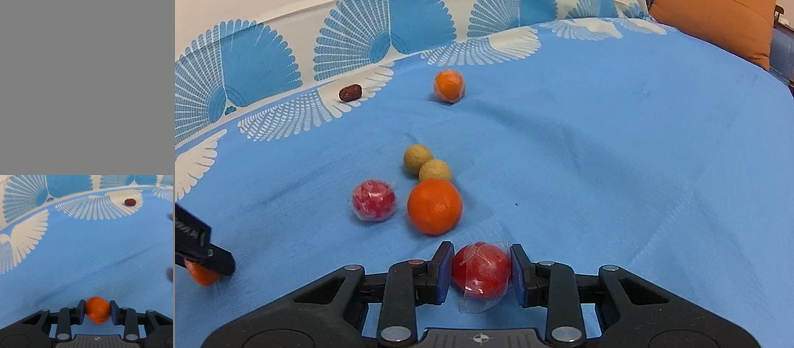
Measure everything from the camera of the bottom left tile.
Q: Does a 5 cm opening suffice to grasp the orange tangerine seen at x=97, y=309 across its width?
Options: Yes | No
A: Yes
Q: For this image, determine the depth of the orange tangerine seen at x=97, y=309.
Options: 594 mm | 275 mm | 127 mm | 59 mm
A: 127 mm
